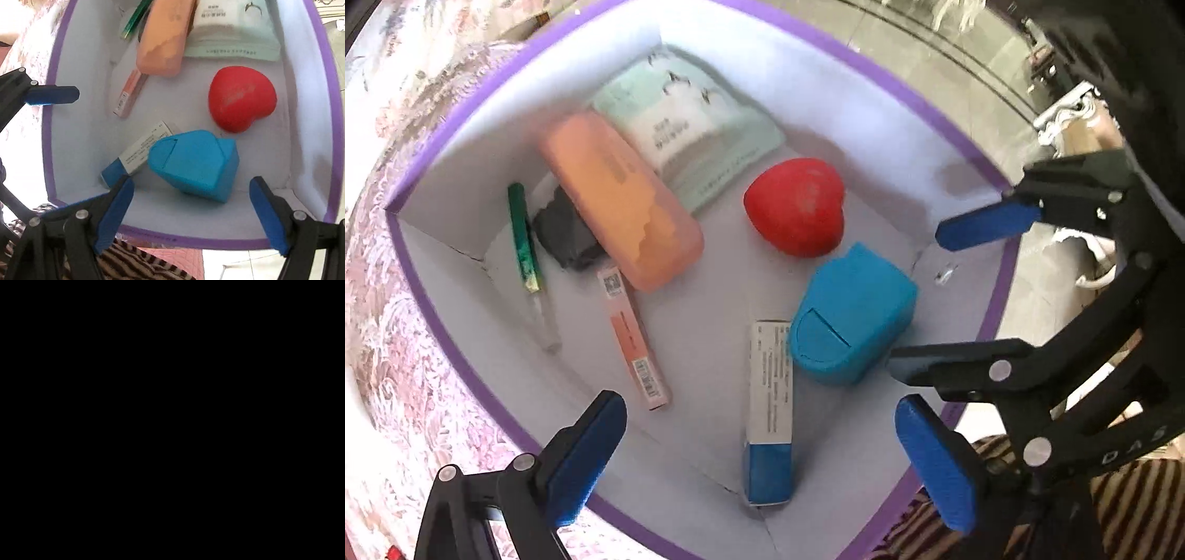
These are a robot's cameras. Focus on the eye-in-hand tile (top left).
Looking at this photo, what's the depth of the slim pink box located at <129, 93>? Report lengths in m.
around 0.236 metres
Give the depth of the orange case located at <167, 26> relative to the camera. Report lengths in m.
around 0.171 metres
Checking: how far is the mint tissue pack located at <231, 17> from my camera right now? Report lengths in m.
around 0.154 metres
